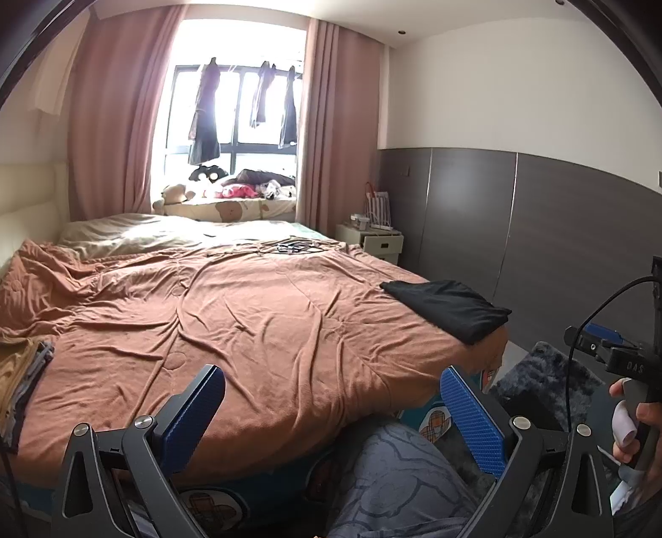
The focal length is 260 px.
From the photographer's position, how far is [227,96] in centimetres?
192.2

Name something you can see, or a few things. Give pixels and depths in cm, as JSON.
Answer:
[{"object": "folded black garment", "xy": [449, 307], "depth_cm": 65.1}, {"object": "rust-brown cover", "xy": [244, 318], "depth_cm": 58.7}]

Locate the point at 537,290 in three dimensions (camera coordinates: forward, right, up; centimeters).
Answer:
(111.4, 115.3, -9.2)

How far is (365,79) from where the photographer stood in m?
1.868

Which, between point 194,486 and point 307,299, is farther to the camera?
point 307,299

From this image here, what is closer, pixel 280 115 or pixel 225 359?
pixel 225 359

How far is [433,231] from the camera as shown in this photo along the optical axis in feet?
5.892

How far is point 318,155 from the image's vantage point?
1884mm

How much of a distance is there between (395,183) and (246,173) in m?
1.249

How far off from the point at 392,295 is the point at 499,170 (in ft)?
3.932

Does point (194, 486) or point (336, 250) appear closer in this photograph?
point (194, 486)

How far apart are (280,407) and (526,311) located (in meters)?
1.468

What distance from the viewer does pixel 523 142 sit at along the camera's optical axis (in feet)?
3.557

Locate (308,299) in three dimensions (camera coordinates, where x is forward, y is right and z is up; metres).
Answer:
(0.708, -0.062, -0.084)

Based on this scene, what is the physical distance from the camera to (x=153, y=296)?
656 mm

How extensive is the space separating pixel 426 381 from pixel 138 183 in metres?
1.917

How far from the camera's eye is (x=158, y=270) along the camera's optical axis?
2.554 feet

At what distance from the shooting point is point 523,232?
1.172 metres
